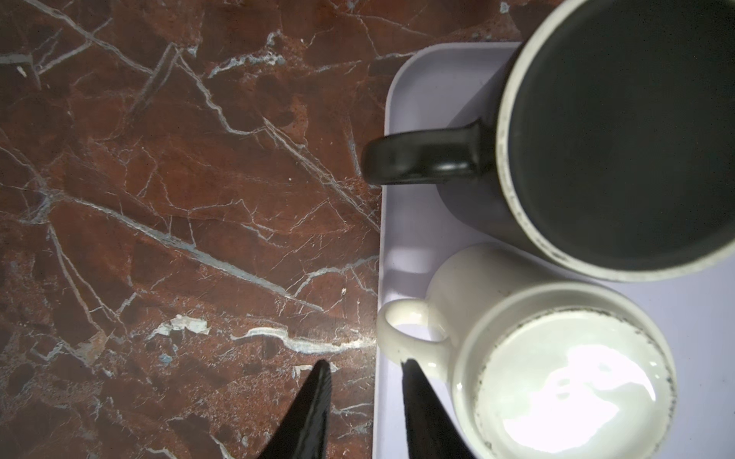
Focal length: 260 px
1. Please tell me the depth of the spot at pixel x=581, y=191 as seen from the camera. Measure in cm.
Its depth is about 7.3 centimetres.
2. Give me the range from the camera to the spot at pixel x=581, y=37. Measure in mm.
Around 69 millimetres.
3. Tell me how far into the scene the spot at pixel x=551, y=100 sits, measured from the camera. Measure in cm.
Maybe 7.1 centimetres.
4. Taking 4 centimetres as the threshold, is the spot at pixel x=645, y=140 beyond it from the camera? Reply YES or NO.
YES
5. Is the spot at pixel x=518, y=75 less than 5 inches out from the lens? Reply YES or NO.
YES
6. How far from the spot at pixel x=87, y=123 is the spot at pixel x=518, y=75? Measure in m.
Best guess: 0.280 metres.
